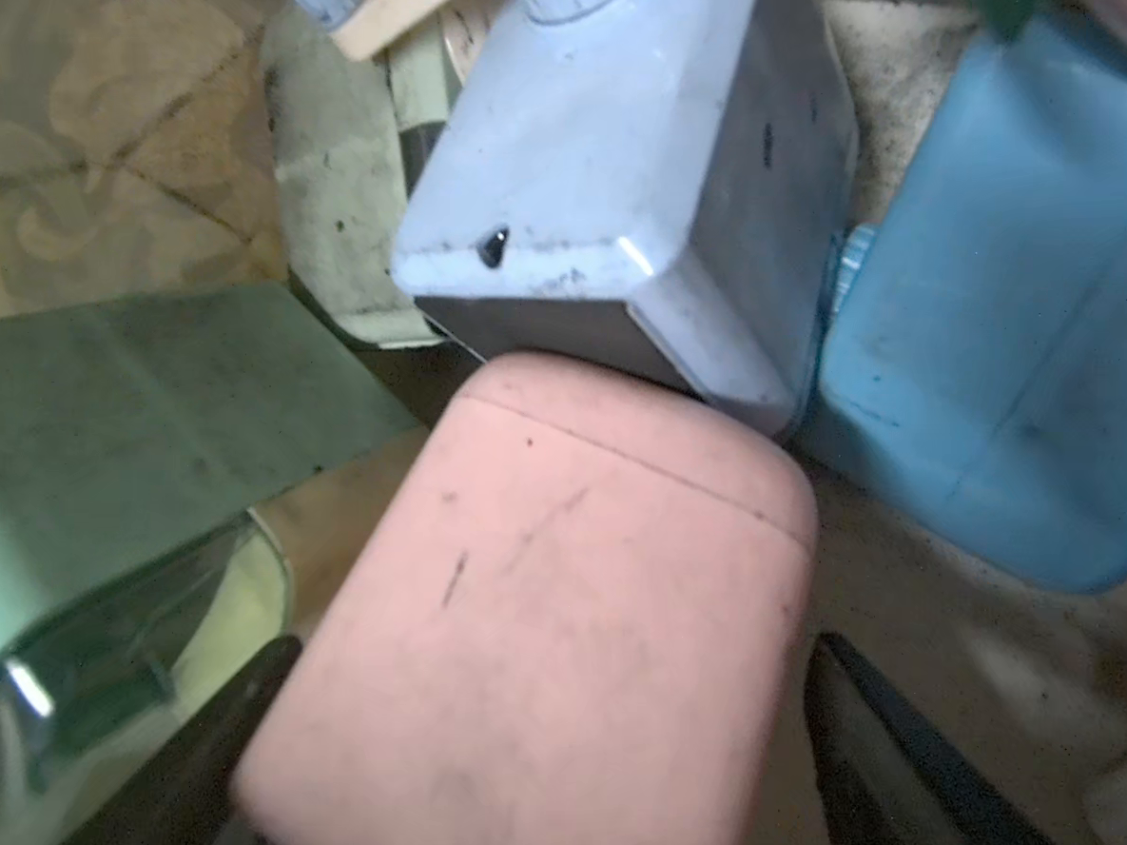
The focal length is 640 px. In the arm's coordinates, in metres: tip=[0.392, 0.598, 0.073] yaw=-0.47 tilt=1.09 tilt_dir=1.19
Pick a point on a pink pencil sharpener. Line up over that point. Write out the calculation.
Pink pencil sharpener: pixel (533, 560)
Where the gripper would land: (567, 693)
Offset right in the image ≈ 0.003 m
Offset up in the image ≈ 0.008 m
Image right, in the arm's axes = (cos(yaw), sin(yaw)) = (cos(-0.47), sin(-0.47)) = (0.892, -0.453)
Image up, in the arm's axes = (-sin(yaw), cos(yaw)) = (0.453, 0.892)
Move = offset right × image right + offset up × image up = 0.003 × (0.892, -0.453) + 0.008 × (0.453, 0.892) = (0.006, 0.006) m
New position = tip + move = (0.392, 0.598) + (0.006, 0.006) = (0.398, 0.604) m
Distance to move = √(0.006² + 0.006²) = 0.008 m
Lined up before the move (within 0.02 m)? 0.008 < 0.02, so yes
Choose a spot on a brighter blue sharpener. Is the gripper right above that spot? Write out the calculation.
Brighter blue sharpener: pixel (1047, 383)
Where the gripper would land: (567, 693)
Offset right in the image ≈ 0.074 m
Offset up in the image ≈ 0.035 m
Image right, in the arm's axes = (cos(yaw), sin(yaw)) = (cos(-0.47), sin(-0.47)) = (0.892, -0.453)
Image up, in the arm's axes = (-sin(yaw), cos(yaw)) = (0.453, 0.892)
Move = offset right × image right + offset up × image up = 0.074 × (0.892, -0.453) + 0.035 × (0.453, 0.892) = (0.082, -0.002) m
New position = tip + move = (0.392, 0.598) + (0.082, -0.002) = (0.474, 0.596) m
Distance to move = √(0.082² + (-0.002)²) = 0.082 m
Lined up (within 0.02 m)? 0.082 ≥ 0.02, so no
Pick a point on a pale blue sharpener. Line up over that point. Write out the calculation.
Pale blue sharpener: pixel (612, 166)
Where the gripper would land: (567, 693)
Offset right in the image ≈ 0.014 m
Offset up in the image ≈ 0.050 m
Image right, in the arm's axes = (cos(yaw), sin(yaw)) = (cos(-0.47), sin(-0.47)) = (0.892, -0.453)
Image up, in the arm's axes = (-sin(yaw), cos(yaw)) = (0.453, 0.892)
Move = offset right × image right + offset up × image up = 0.014 × (0.892, -0.453) + 0.050 × (0.453, 0.892) = (0.035, 0.038) m
New position = tip + move = (0.392, 0.598) + (0.035, 0.038) = (0.427, 0.636) m
Distance to move = √(0.035² + 0.038²) = 0.052 m
Lined up before the move (within 0.02 m)? 0.052 ≥ 0.02, so no
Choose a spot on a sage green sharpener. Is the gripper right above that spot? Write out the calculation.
Sage green sharpener: pixel (59, 462)
Where the gripper would land: (567, 693)
Offset right in the image ≈ -0.063 m
Offset up in the image ≈ 0.022 m
Image right, in the arm's axes = (cos(yaw), sin(yaw)) = (cos(-0.47), sin(-0.47)) = (0.892, -0.453)
Image up, in the arm's axes = (-sin(yaw), cos(yaw)) = (0.453, 0.892)
Move = offset right × image right + offset up × image up = -0.063 × (0.892, -0.453) + 0.022 × (0.453, 0.892) = (-0.046, 0.048) m
New position = tip + move = (0.392, 0.598) + (-0.046, 0.048) = (0.346, 0.646) m
Distance to move = √((-0.046)² + 0.048²) = 0.066 m
Lined up (within 0.02 m)? 0.066 ≥ 0.02, so no
